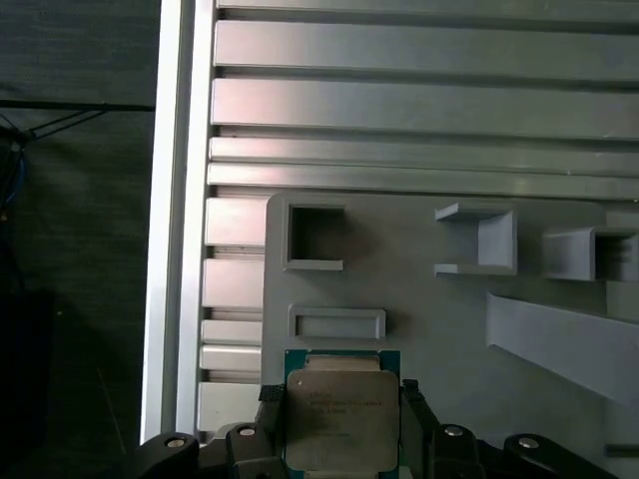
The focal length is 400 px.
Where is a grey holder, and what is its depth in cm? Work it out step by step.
Position in the image: (602, 253)
Edge pixels: (591, 228), (591, 280)
Size in pixels = 280 − 228 = 52 px
True size ≈ 2.8 cm
Depth = focal length × true size ÷ size in pixels = 400 × 2.8 ÷ 52 = 21.5 cm
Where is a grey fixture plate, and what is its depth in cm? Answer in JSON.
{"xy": [477, 386], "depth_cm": 24.7}
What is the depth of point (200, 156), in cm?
26.0
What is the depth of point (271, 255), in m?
0.251
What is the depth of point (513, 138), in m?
0.261
